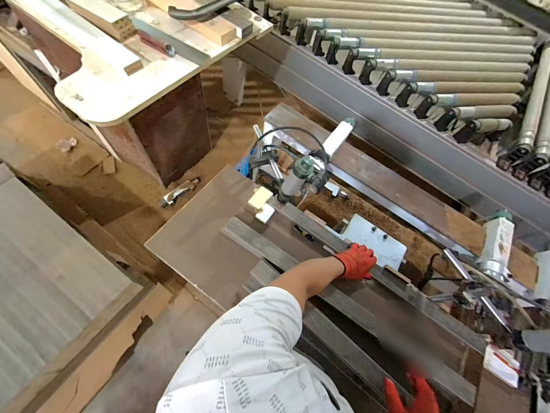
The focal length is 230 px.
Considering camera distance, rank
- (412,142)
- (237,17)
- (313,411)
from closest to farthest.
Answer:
(313,411) → (237,17) → (412,142)

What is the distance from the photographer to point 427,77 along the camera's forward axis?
1.201 metres

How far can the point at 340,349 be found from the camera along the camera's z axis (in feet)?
1.937

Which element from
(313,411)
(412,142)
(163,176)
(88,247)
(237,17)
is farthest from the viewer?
(163,176)

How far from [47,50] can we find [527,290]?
81.36 inches

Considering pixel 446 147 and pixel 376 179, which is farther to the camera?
pixel 446 147

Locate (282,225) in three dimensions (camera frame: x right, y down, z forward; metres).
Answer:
(0.026, 0.062, 0.778)

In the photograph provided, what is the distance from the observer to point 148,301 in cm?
122.0

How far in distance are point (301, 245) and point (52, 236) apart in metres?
1.083

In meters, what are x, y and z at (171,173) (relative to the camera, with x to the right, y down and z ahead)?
(-0.672, -0.216, 1.516)

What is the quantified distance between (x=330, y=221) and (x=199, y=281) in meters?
0.674

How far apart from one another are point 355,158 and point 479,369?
767 mm

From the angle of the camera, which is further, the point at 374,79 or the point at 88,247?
the point at 374,79

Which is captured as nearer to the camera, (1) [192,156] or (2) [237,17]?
(2) [237,17]

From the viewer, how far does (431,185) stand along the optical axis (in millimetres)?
1363

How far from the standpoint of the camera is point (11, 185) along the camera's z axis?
106.1cm

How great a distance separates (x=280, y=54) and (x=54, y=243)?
1511mm

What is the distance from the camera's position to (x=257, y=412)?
0.174m

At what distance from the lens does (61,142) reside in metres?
1.634

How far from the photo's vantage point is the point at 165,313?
1.297 meters

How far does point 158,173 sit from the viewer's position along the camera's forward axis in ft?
4.760

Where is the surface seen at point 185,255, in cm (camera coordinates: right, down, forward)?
(-26.7, 14.7, 70.2)

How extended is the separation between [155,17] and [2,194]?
1.029 m
